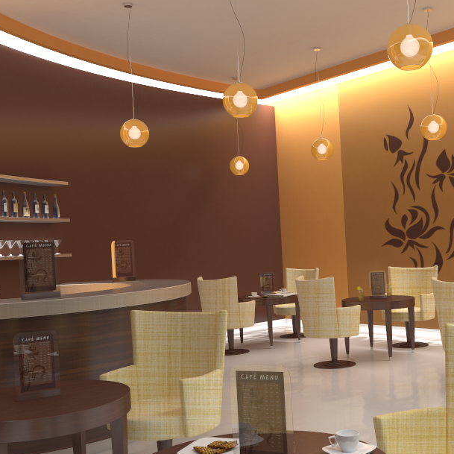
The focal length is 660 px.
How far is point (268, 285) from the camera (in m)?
9.318
